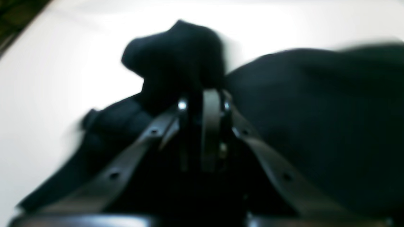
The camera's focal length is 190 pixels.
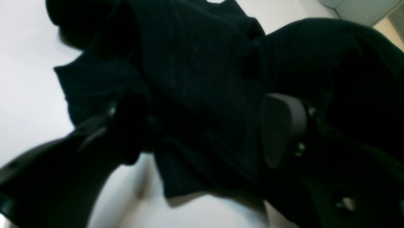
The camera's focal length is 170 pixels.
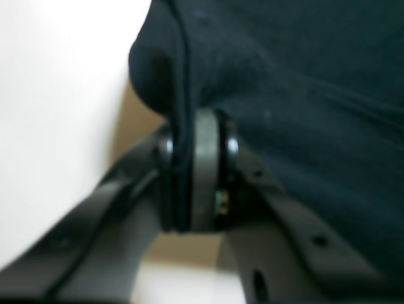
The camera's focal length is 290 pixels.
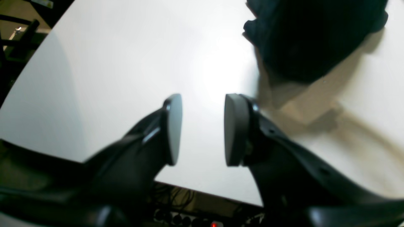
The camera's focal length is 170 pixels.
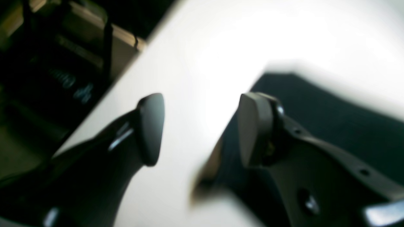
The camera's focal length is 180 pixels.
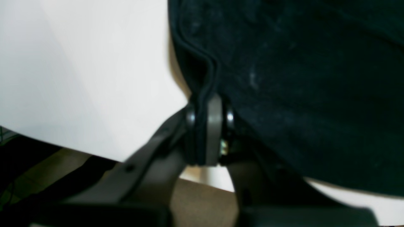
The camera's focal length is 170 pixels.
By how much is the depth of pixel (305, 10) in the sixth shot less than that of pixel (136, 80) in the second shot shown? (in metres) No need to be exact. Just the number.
0.02
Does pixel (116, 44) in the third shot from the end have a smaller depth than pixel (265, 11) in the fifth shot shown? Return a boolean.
true
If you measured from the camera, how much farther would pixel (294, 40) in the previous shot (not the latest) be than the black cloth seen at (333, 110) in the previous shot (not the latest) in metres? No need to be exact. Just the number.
0.05
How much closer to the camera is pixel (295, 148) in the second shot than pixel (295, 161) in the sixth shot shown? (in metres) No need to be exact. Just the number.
0.06
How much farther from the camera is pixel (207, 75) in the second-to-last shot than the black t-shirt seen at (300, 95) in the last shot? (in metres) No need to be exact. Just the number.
0.21
